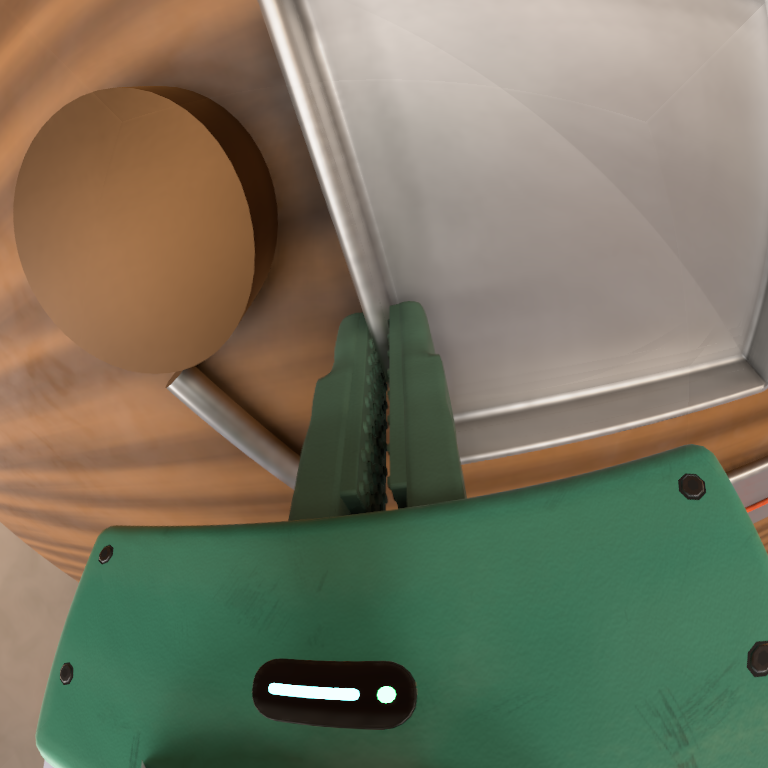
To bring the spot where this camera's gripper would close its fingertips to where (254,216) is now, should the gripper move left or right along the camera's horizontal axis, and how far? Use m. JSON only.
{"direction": "left", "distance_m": 0.037}

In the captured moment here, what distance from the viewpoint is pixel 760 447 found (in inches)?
7.56

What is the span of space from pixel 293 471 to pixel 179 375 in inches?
2.76

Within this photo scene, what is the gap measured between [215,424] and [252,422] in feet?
0.06

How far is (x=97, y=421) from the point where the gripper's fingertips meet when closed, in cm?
18.0

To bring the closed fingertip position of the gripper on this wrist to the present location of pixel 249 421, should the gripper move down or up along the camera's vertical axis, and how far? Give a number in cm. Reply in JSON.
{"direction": "down", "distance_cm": 4.4}

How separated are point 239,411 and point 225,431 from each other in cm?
1.1

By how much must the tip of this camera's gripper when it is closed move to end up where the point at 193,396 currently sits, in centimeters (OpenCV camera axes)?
(-8.0, 3.3, 0.4)

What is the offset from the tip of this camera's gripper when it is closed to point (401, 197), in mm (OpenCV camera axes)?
(4, -28, -37)

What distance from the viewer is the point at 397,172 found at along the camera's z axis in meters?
0.10

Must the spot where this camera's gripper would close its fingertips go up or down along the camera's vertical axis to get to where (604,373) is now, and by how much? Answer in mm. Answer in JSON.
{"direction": "down", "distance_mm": 23}

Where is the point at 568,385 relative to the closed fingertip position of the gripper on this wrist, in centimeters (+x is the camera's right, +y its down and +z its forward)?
(7.6, 2.8, 0.7)

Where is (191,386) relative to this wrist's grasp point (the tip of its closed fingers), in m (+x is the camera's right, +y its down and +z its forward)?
(-0.081, 0.029, 0.002)

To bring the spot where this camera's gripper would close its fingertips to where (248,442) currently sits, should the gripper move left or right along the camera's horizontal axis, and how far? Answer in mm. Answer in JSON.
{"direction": "left", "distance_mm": 62}

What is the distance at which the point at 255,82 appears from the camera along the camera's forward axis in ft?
0.28

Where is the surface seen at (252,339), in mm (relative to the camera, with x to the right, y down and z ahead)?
(-52, -18, 147)

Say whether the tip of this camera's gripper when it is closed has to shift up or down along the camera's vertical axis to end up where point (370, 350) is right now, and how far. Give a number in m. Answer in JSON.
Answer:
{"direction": "down", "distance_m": 0.018}

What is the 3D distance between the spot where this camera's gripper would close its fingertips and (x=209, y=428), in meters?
0.11

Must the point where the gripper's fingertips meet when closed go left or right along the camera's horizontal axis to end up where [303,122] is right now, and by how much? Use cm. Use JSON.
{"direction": "left", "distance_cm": 2.0}

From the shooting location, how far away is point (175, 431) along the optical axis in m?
0.18
